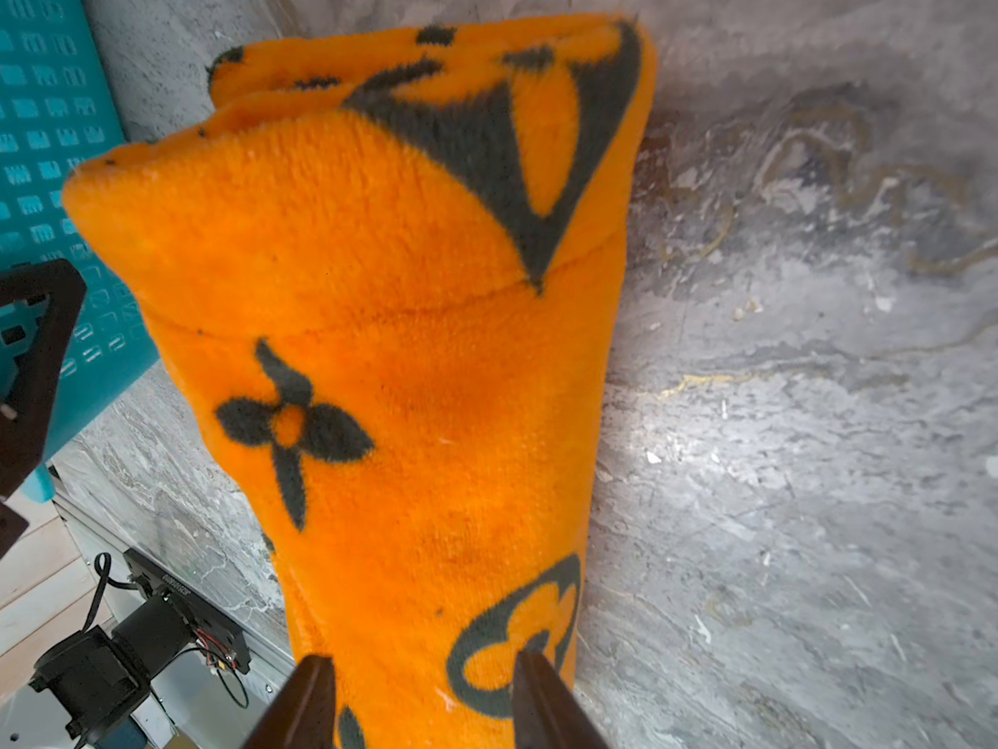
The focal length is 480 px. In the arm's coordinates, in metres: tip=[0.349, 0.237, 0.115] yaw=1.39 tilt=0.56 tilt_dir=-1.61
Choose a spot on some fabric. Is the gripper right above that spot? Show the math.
Fabric: at (400, 353)
Spot straight below the gripper: (516, 550)
Error right in the image ≈ -0.025 m
Error up in the image ≈ 0.051 m
Image right, in the arm's axes = (cos(yaw), sin(yaw)) = (cos(1.39), sin(1.39)) = (0.180, 0.984)
Image up, in the arm's axes = (-sin(yaw), cos(yaw)) = (-0.984, 0.180)
Move = error right × image right + error up × image up = -0.025 × (0.180, 0.984) + 0.051 × (-0.984, 0.180) = (-0.055, -0.015) m
Goal = tip + move = (0.349, 0.237) + (-0.055, -0.015) = (0.294, 0.222) m
Distance to move = √((-0.055)² + (-0.015)²) = 0.057 m
Lined up (within 0.02 m)? 0.057 ≥ 0.02, so no
